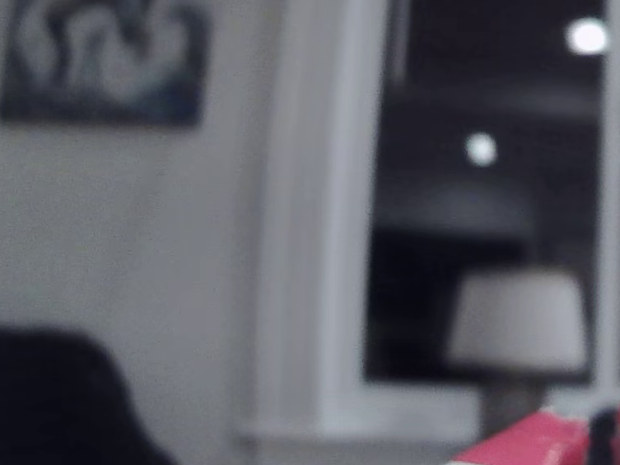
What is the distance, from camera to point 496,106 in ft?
4.682

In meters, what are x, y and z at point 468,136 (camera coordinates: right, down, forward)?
(0.222, -0.136, 1.420)

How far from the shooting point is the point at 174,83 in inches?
55.06

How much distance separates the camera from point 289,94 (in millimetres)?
1399

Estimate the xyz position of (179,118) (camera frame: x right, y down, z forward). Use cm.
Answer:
(-18.7, -15.6, 139.4)

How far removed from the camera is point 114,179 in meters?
1.378

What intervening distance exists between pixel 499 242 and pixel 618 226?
0.178 metres

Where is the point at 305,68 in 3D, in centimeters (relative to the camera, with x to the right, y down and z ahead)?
(-0.9, -22.7, 140.4)

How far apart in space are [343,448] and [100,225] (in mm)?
449

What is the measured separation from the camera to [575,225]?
140.5cm

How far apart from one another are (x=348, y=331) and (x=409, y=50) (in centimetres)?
40.8

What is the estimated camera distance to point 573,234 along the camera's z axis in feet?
4.606

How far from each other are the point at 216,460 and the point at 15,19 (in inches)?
27.46

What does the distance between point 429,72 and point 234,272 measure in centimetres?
39.7

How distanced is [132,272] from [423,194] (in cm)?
42.2

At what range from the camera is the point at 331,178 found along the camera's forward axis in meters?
1.387

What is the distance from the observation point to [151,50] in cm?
140.4

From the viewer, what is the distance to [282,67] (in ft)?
4.608
